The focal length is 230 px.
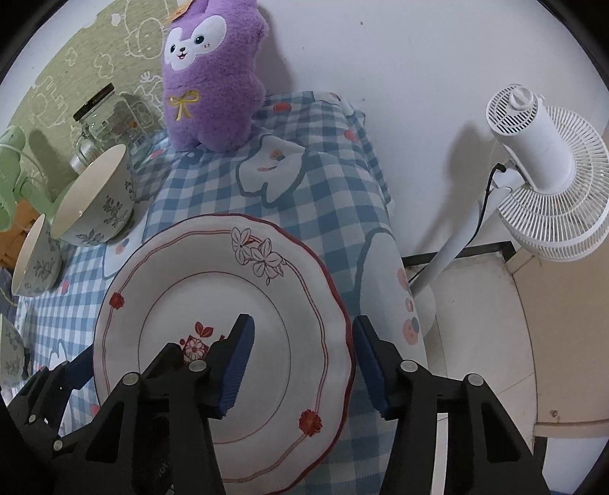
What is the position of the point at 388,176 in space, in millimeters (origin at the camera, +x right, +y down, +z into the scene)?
(186, -184, 461)

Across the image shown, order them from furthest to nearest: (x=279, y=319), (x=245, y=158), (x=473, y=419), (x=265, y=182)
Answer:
(x=245, y=158) → (x=265, y=182) → (x=279, y=319) → (x=473, y=419)

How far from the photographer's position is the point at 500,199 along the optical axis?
0.906 feet

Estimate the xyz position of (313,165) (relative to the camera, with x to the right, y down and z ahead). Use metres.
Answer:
(0.008, -0.080, 0.185)

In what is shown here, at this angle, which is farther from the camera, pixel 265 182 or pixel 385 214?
pixel 265 182

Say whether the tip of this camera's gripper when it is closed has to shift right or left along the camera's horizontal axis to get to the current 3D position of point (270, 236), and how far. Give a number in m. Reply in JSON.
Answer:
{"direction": "left", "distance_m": 0.019}

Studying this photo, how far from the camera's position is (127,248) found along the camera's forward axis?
0.191m

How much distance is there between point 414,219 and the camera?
608 millimetres

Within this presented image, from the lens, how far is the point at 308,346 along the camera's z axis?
0.112 m

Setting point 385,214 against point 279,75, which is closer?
point 385,214

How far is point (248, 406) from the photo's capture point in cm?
11.5

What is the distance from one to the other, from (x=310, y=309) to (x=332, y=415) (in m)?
0.053

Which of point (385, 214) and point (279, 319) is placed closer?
point (279, 319)

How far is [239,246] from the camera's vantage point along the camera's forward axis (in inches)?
5.56

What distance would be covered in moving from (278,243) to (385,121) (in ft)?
1.145

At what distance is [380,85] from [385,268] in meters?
0.316

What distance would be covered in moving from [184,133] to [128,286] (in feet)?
0.594

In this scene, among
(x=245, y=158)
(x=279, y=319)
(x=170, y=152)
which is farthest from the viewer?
(x=170, y=152)

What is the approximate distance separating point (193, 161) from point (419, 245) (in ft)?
2.431

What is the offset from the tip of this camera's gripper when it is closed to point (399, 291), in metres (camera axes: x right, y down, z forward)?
(0.058, -0.018, 0.006)

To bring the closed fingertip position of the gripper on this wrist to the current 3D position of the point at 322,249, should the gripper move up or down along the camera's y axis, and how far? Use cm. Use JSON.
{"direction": "up", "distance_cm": 4.4}

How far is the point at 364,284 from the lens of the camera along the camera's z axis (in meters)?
0.139

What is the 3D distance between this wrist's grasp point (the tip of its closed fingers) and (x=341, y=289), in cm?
3.3

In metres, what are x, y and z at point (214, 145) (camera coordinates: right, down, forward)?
(-0.097, -0.127, 0.223)

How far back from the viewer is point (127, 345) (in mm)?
127

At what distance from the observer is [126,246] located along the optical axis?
0.193 m

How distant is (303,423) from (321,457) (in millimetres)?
19
